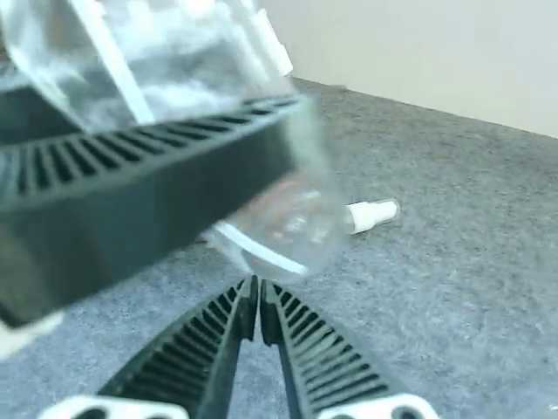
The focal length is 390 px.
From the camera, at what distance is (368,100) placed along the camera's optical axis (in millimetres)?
472

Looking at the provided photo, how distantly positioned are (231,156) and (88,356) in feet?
0.731

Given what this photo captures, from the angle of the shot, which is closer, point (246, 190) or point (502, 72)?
point (246, 190)

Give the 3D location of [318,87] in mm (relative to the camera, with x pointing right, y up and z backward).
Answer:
(38, 157, -507)

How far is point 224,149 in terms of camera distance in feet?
0.214

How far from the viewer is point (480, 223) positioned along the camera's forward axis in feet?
1.020

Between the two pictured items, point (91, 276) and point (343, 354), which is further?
point (343, 354)

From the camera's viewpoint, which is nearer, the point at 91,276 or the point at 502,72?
the point at 91,276

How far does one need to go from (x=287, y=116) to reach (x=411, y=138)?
0.362 metres

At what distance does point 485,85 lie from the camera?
0.399 metres

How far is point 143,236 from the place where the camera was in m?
0.061

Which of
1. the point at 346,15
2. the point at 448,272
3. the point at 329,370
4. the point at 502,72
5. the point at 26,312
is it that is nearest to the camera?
the point at 26,312

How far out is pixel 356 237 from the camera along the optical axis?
0.993 feet

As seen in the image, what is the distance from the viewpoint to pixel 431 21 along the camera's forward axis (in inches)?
15.26

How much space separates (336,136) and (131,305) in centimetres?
26.0

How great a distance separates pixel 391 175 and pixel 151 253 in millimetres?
323

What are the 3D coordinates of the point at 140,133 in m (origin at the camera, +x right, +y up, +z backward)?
(-0.027, 0.014, -0.070)

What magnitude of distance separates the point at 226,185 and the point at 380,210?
0.248m

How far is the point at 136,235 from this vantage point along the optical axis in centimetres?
6.0

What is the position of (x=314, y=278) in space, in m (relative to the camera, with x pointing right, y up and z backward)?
(0.017, -0.048, -0.274)

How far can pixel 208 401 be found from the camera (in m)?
0.080

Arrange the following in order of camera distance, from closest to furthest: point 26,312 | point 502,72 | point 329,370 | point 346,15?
1. point 26,312
2. point 329,370
3. point 502,72
4. point 346,15

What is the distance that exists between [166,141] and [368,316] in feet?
0.694
